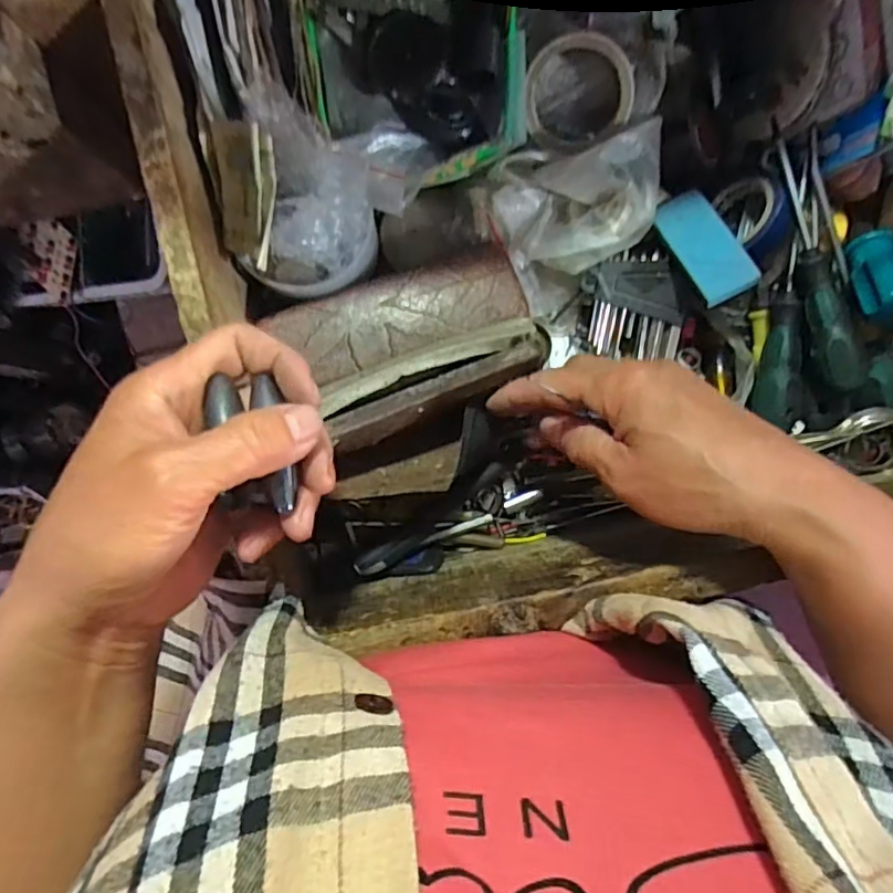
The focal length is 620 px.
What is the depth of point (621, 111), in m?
0.34
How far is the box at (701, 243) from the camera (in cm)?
34.6
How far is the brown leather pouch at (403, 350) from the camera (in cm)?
33.1
